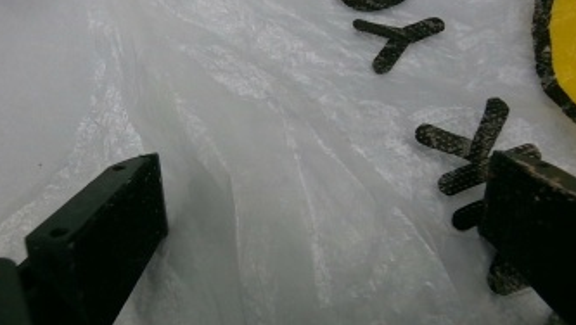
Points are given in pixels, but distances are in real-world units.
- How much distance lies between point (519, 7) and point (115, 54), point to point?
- 154 millimetres
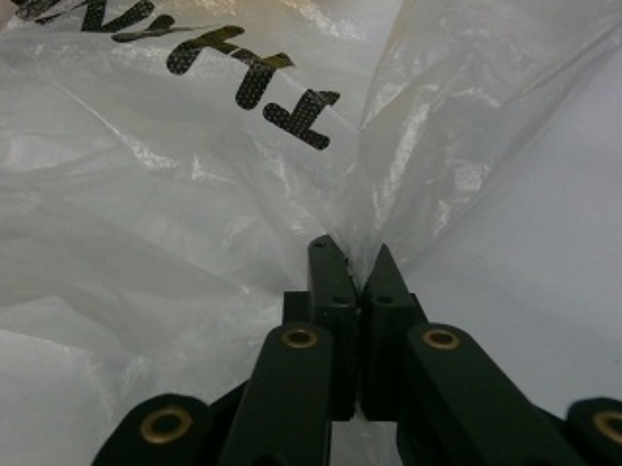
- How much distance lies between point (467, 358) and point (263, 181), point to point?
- 99 millimetres
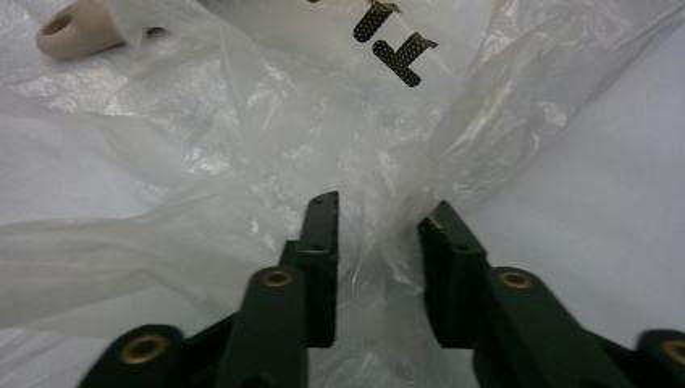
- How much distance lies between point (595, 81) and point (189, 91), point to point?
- 204 millimetres
